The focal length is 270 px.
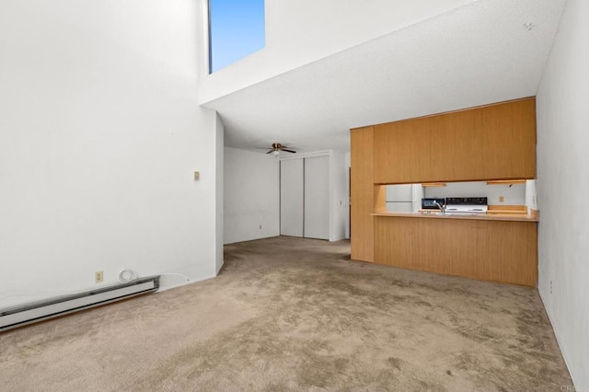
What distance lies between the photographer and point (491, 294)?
312 cm

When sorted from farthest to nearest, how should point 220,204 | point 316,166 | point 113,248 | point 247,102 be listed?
1. point 316,166
2. point 220,204
3. point 247,102
4. point 113,248

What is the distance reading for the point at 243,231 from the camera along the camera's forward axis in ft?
23.2

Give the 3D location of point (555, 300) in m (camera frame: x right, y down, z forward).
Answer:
(2.17, 0.87, 2.24)

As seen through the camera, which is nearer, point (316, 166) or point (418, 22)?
point (418, 22)

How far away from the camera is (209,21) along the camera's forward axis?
388cm

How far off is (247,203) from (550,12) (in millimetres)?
6286

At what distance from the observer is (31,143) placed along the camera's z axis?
2471 millimetres

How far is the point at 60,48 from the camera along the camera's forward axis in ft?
8.61

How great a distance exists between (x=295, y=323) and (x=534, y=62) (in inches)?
128

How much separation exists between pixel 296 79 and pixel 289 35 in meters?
0.41

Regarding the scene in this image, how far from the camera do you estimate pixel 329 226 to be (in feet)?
23.4

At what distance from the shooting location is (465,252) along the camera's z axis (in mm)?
3861

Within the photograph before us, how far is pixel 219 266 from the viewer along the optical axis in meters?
4.29

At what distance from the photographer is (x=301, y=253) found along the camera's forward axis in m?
5.52

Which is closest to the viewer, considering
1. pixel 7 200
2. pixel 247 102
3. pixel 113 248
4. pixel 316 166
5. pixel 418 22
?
pixel 418 22

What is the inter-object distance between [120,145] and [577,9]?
391 centimetres

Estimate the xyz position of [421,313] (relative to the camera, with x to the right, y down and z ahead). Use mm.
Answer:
(1239, 1149, 2645)

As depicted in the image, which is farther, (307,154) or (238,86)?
(307,154)

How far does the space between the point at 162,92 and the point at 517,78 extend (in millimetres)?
4039

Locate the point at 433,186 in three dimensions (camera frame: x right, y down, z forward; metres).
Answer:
(2.81, -0.19, 5.43)

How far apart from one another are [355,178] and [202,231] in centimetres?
279

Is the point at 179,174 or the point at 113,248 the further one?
the point at 179,174
